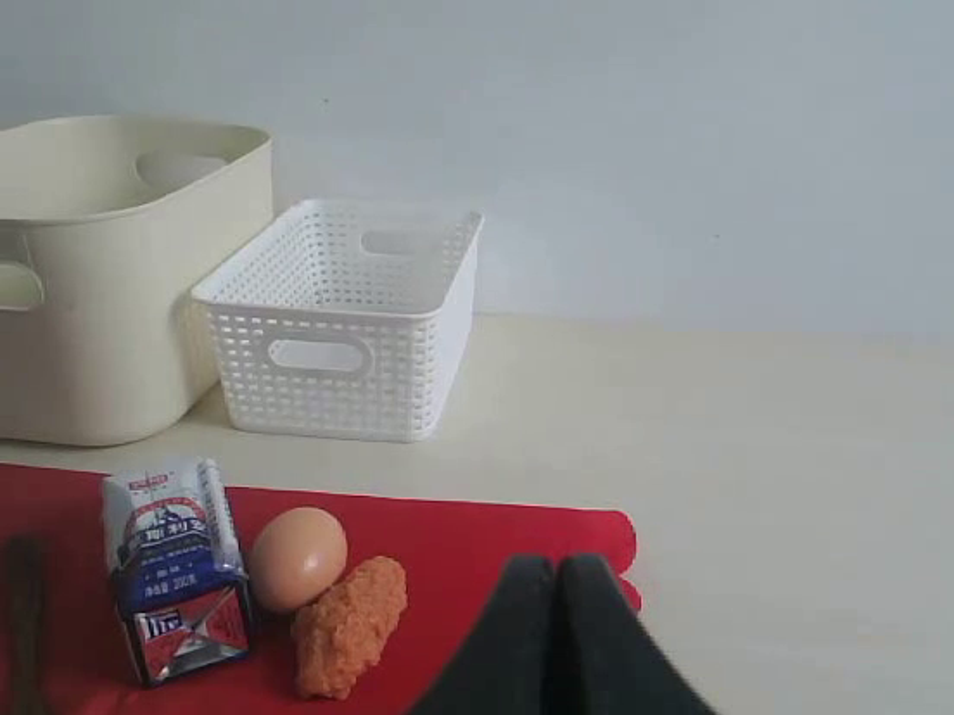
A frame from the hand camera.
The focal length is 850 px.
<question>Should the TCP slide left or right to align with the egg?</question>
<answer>Left</answer>
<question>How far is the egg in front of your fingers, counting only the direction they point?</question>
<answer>Around 0.224 metres</answer>
